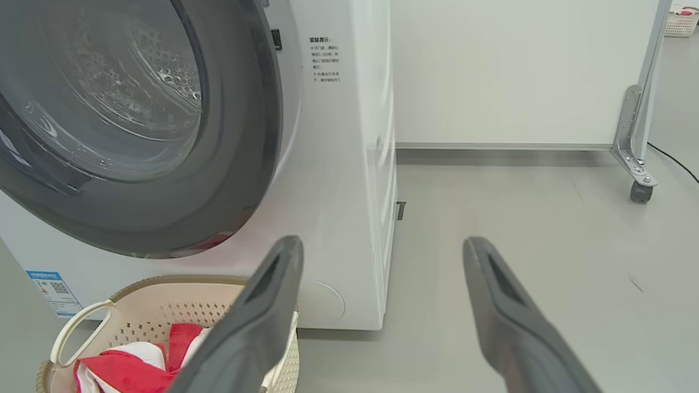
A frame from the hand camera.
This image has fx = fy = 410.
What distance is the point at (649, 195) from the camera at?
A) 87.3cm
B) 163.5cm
A
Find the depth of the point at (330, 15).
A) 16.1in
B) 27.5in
A
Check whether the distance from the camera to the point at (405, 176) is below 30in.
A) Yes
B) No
B
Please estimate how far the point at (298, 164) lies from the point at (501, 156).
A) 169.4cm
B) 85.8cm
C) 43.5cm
B
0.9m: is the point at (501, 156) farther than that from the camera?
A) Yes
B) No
A
